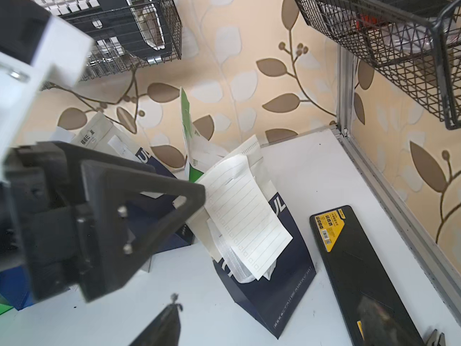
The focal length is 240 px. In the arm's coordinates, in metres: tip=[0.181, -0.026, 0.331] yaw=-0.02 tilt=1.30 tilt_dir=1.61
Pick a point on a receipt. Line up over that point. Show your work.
Receipt: at (244, 216)
Where the gripper would land: below the picture
Gap right in the picture ≈ -0.051 m
Gap up in the picture ≈ 0.144 m
Picture right, in the arm's axes = (cos(yaw), sin(yaw)) = (cos(-0.02), sin(-0.02)) = (1.000, -0.020)
Picture up, in the arm's axes = (-sin(yaw), cos(yaw)) = (0.020, 1.000)
Move = gap right × picture right + gap up × picture up = -0.051 × (1.000, -0.020) + 0.144 × (0.020, 1.000) = (-0.048, 0.145) m
Target = tip + move = (0.181, -0.026) + (-0.048, 0.145) = (0.133, 0.119) m
Length of the move = √((-0.048)² + 0.145²) = 0.153 m
Lined up to begin with (within 0.02 m)? 0.153 ≥ 0.02, so no
